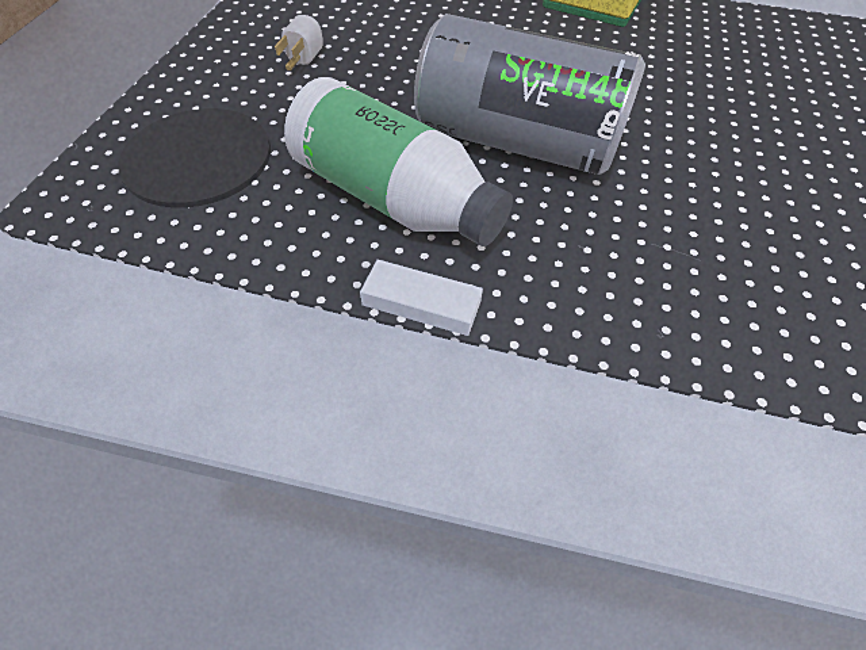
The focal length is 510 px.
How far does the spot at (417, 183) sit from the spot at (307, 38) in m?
0.20 meters.
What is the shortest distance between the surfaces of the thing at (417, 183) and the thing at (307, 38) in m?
0.08 meters.
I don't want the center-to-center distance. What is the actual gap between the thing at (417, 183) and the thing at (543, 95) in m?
0.02 meters.
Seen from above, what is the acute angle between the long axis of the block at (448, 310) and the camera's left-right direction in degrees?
19°.
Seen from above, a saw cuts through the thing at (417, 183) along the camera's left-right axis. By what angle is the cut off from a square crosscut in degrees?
53°.
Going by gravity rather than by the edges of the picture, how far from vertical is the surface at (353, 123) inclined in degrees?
66°.
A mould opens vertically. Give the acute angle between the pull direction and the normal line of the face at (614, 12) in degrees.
88°.
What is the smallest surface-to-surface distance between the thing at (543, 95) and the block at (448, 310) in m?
0.10 meters.
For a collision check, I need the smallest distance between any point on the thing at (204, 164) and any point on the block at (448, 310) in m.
0.11 meters.
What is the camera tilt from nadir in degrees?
34°.
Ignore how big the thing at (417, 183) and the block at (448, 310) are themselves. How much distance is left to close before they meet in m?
0.02 meters.
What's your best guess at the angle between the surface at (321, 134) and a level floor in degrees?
53°.
